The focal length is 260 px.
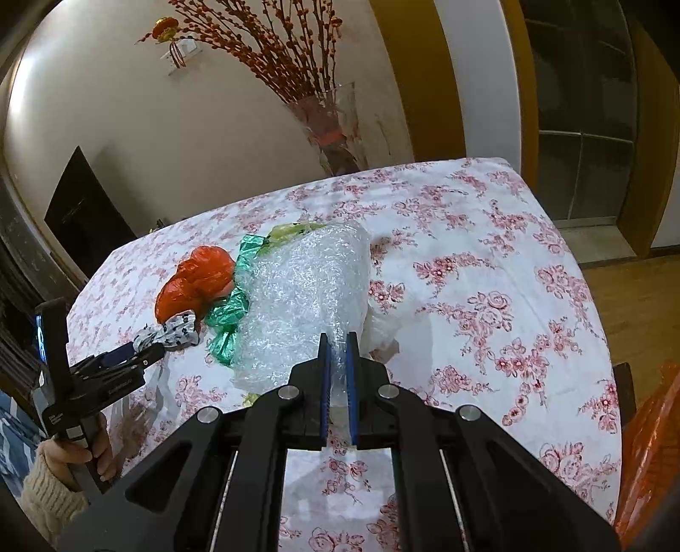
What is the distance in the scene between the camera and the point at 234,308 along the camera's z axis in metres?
0.22

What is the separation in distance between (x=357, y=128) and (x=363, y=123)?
0.29 m

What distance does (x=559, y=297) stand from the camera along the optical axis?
0.15 metres

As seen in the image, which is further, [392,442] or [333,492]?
[333,492]

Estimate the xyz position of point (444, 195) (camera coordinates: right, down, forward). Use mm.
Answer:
(125, -95, 283)

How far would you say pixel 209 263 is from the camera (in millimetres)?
258

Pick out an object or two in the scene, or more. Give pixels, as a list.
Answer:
- bubble wrap (306, 297)

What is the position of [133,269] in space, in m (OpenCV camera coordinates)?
(-0.467, -0.016, 0.461)

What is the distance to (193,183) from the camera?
89.2 cm

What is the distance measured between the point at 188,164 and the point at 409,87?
82.1cm

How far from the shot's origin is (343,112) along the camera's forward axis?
38.6cm

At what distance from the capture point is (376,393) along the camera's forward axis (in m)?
0.08

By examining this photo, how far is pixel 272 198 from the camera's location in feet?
1.40

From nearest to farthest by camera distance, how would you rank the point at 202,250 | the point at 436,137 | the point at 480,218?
the point at 480,218 < the point at 202,250 < the point at 436,137

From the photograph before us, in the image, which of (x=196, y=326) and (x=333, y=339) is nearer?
(x=333, y=339)

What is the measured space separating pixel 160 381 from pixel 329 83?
0.50 metres

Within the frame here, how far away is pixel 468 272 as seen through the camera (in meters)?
0.20

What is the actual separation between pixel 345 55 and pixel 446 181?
0.51 meters
